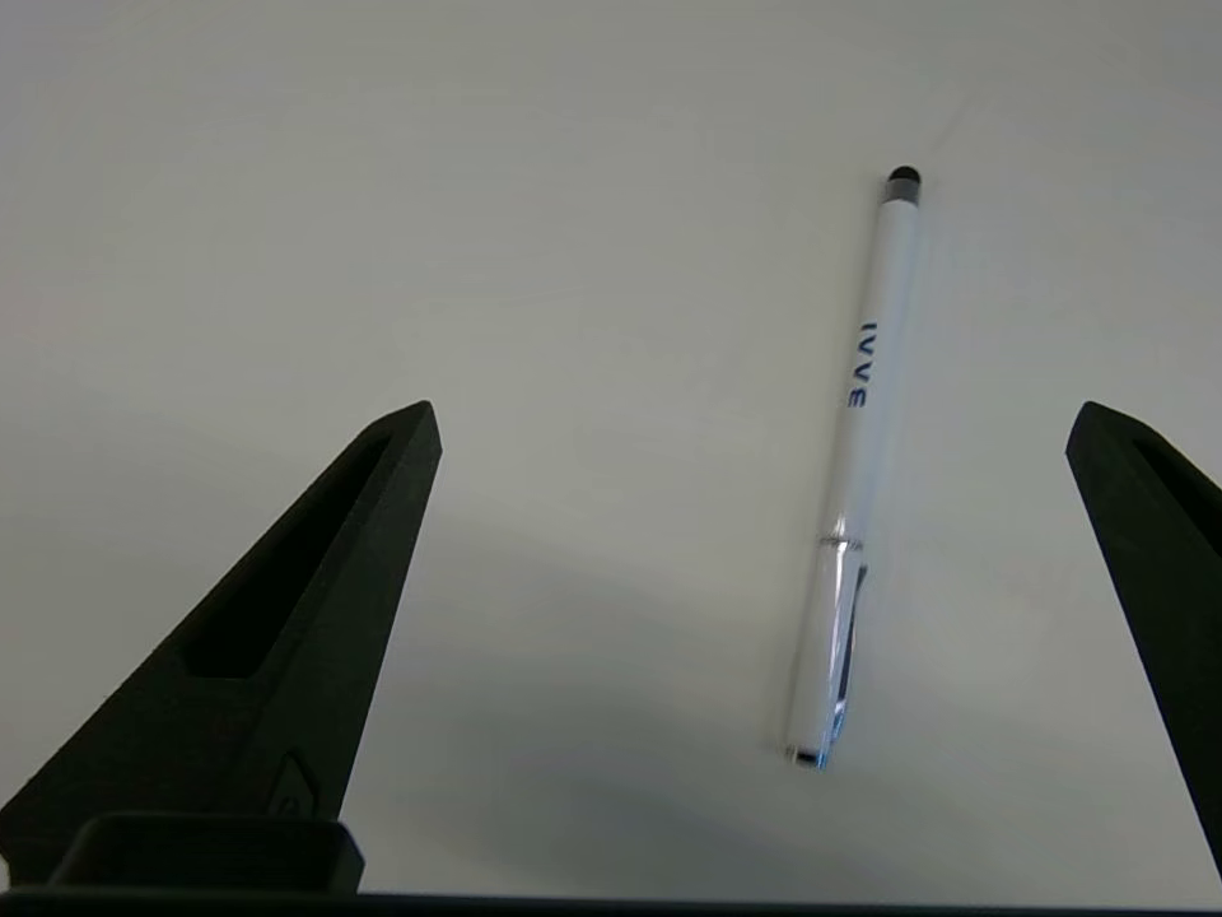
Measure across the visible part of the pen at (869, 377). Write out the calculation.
Real span ≈ 18.4 cm
Opposite edges: (805, 764), (905, 166)
Span in the image = sqrt((905 - 805)^2 + (764 - 166)^2) = 606 px
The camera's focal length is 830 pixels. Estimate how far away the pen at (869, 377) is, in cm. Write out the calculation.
Distance = focal length * real span / span in the image = 830 * 18.4 / 606 = 25.2 cm
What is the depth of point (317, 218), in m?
0.274
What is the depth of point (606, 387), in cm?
25.5
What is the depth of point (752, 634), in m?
0.237
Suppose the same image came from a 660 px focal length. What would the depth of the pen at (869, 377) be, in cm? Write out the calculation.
Distance = focal length * real span / span in the image = 660 * 18.4 / 606 = 20.0 cm
